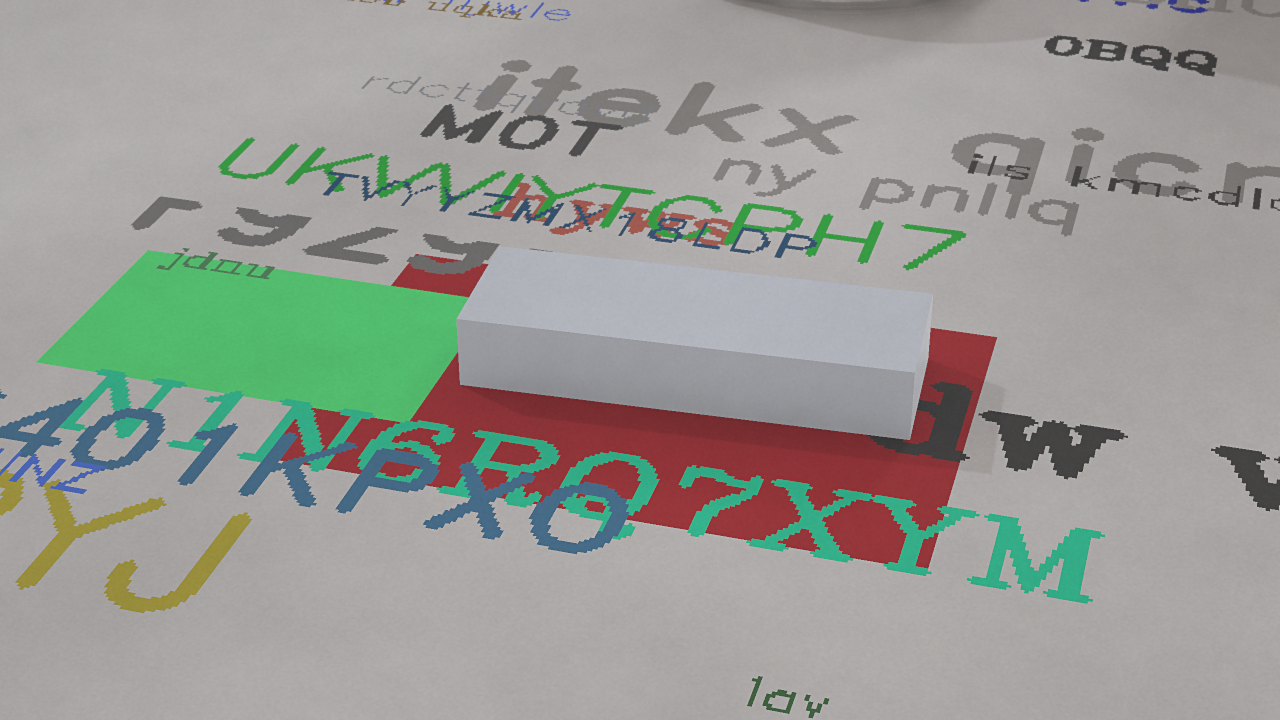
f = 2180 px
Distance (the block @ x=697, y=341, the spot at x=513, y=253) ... 5.0 cm
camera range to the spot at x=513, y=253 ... 43.6 cm
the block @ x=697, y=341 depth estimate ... 40.7 cm
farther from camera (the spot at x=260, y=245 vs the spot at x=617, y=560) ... the spot at x=260, y=245
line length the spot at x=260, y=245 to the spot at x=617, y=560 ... 13.7 cm
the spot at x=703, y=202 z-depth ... 48.6 cm
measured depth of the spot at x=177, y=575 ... 37.1 cm
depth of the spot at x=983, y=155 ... 50.6 cm
